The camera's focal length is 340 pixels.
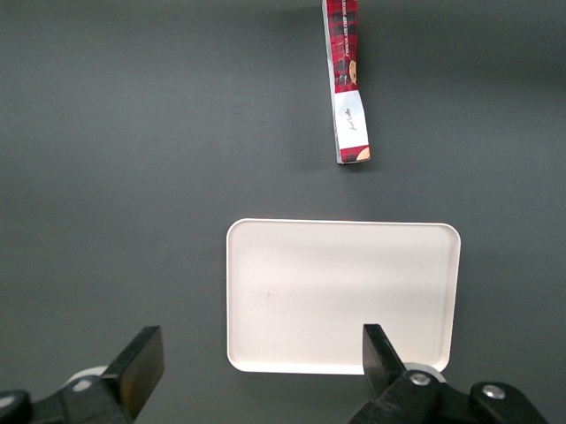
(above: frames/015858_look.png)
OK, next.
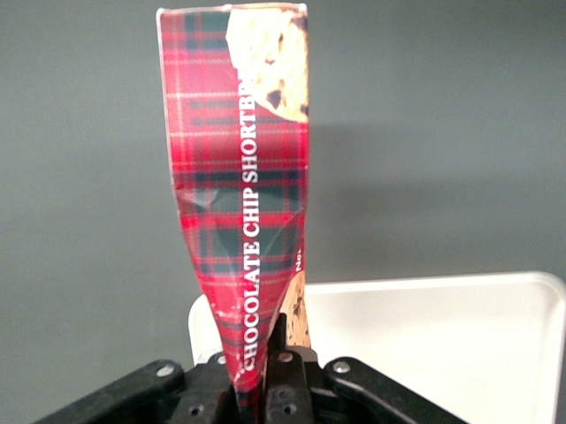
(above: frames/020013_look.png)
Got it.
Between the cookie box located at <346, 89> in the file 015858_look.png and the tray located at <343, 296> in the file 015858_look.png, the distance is 31.2 cm.
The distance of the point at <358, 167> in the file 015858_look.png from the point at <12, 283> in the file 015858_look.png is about 57.2 cm.
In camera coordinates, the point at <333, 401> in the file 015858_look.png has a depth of 56.8 cm.
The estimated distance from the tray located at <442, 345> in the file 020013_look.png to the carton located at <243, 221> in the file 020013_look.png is 34.4 cm.
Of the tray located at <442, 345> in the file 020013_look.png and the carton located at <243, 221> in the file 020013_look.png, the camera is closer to the carton.
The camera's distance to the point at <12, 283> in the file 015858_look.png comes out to 53.8 cm.
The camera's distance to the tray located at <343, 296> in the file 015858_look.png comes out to 54.7 cm.
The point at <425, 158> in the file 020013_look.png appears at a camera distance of 31.9 cm.
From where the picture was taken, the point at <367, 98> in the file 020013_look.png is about 31.0 cm away.
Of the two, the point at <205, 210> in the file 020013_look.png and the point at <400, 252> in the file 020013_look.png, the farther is the point at <400, 252> in the file 020013_look.png.
